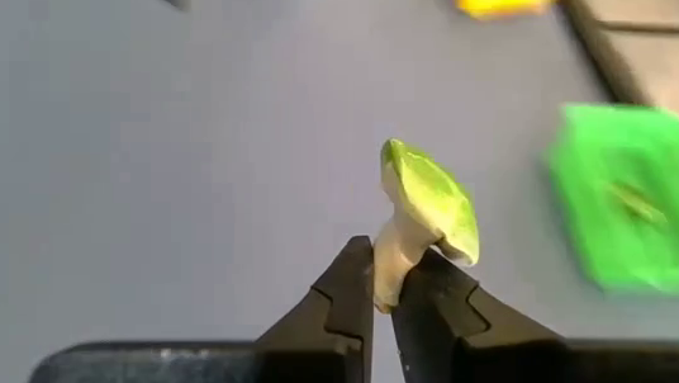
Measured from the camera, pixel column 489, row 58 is 18 in away.
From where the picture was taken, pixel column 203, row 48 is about 16 in away.
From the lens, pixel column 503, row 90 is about 17 in away.
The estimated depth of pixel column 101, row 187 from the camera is 12 in.
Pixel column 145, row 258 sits 11 in from the camera.
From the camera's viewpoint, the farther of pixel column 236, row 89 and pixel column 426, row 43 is pixel column 426, row 43.
